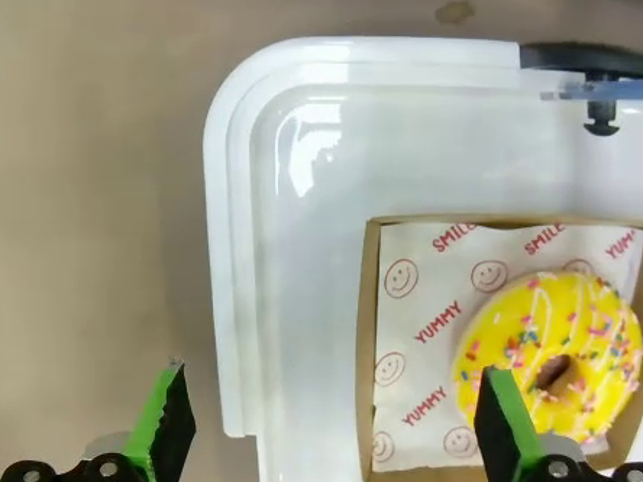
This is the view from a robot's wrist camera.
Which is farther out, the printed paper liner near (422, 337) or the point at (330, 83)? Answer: the printed paper liner near (422, 337)
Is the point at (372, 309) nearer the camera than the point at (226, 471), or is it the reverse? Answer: the point at (372, 309)
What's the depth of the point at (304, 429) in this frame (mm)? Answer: 256 mm
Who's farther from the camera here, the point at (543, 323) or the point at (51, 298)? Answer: the point at (51, 298)
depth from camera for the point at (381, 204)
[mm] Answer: 225 mm
